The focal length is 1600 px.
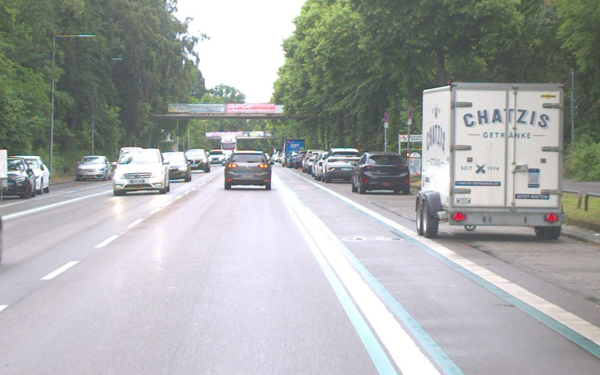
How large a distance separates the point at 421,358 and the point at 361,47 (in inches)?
2356

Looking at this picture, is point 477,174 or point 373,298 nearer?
point 373,298

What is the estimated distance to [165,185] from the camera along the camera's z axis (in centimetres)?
5421

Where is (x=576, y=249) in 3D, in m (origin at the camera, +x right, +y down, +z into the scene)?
(4.25, 0.94, 24.71)

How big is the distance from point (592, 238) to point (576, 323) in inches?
499

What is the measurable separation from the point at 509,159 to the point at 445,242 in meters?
1.67

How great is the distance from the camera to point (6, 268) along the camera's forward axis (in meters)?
20.1

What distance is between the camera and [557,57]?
234ft

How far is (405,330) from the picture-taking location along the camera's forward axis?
13.2 metres

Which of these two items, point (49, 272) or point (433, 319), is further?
point (49, 272)

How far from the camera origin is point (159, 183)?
177 feet

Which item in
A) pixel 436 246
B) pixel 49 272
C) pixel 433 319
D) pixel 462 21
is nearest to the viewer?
pixel 433 319

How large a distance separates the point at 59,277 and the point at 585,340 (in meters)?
7.26

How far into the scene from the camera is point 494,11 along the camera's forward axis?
54.4 m

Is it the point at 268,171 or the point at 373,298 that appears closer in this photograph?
the point at 373,298

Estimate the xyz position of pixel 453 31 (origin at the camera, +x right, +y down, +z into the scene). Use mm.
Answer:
(5372, -5431, 56209)

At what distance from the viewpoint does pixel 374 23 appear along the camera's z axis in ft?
231

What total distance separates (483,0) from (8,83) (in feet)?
73.9

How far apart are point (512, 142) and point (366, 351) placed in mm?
14136

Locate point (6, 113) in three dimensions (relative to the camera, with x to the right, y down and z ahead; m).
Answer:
(-12.94, -3.23, 69.91)

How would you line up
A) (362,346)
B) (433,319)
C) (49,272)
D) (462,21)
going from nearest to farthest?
(362,346), (433,319), (49,272), (462,21)

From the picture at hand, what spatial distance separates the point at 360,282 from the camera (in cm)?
1777

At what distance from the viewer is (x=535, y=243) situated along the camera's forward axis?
1021 inches
